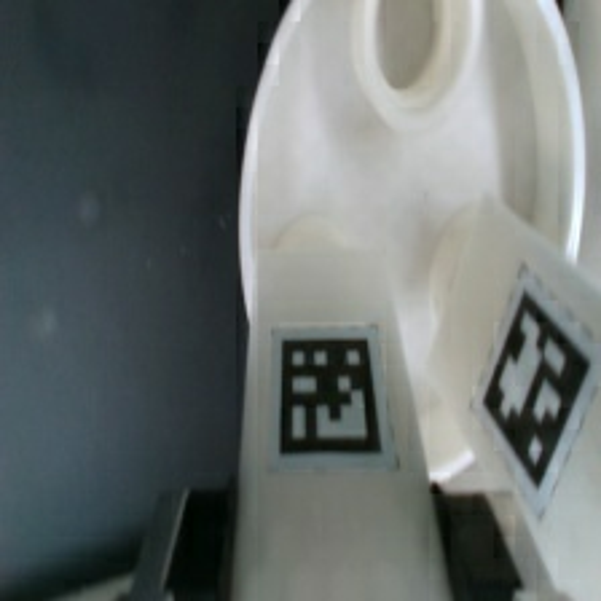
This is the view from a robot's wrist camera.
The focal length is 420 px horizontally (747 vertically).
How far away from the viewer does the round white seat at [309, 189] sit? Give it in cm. 14.9cm
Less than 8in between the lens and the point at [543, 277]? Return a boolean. true
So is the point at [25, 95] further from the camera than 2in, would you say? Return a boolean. true
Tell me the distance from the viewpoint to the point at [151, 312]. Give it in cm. 15.6cm
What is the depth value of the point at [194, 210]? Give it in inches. 5.9in
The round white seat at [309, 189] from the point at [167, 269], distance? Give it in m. 0.054m
